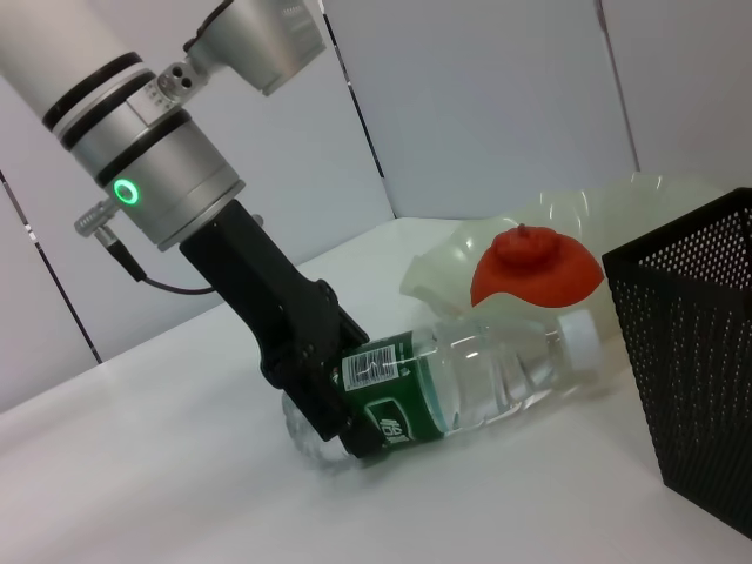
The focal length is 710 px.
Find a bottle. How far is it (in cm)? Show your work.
Position in the image: (435, 382)
Opposite edges: (350, 406), (597, 336)
Apparent span = √((597 - 350)² + (406 - 336)²) = 257 px
True span ≈ 13.4 cm
Distance = focal length × true span / apparent span = 710 × 13.4 / 257 = 37.0 cm
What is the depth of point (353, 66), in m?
0.860
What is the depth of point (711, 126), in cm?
50.7
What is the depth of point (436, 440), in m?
0.390
